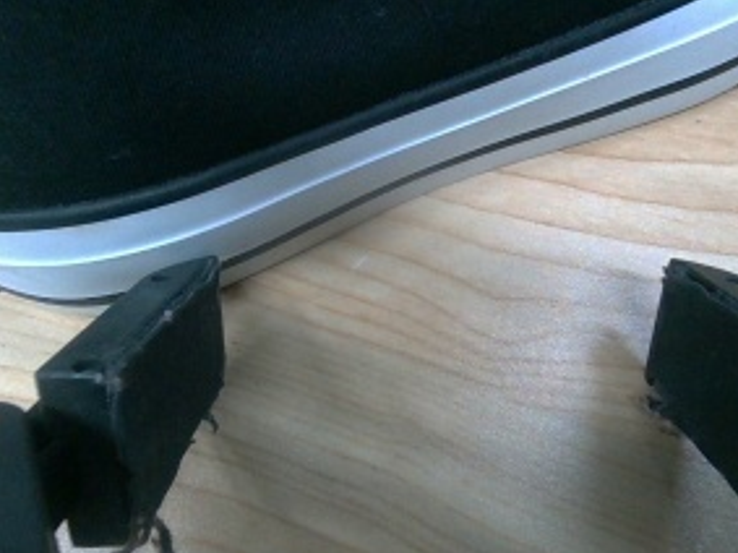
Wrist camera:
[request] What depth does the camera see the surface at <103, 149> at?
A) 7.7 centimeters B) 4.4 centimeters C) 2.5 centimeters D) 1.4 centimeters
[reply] A
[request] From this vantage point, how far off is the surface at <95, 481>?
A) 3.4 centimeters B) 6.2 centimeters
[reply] B
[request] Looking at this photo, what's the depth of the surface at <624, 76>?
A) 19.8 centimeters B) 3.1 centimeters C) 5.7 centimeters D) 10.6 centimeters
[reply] D
